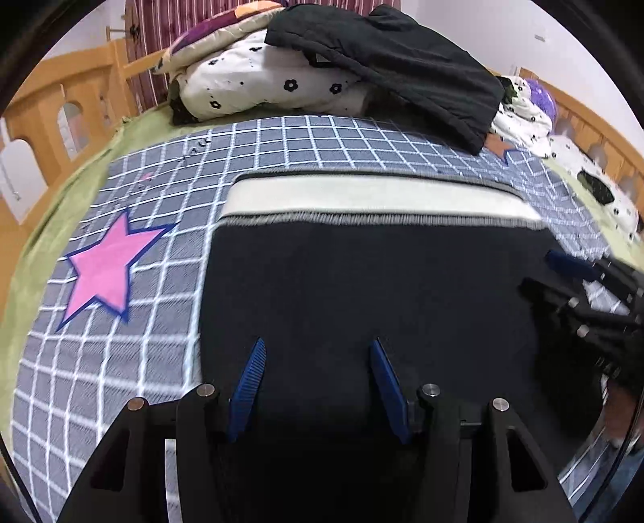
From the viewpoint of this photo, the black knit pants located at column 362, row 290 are one hundred thirty-five millimetres away.
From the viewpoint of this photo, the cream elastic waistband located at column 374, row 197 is one hundred sixty-two millimetres away.
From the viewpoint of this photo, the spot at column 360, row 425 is ninety-seven millimetres away.
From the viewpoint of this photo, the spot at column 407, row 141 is three hundred sixty millimetres away.
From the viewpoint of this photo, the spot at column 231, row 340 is one hundred twenty-two millimetres away.
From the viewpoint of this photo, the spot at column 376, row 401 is one hundred two millimetres away.
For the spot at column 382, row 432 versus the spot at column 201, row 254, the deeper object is the spot at column 201, row 254.
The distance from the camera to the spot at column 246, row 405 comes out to eighty-one millimetres.
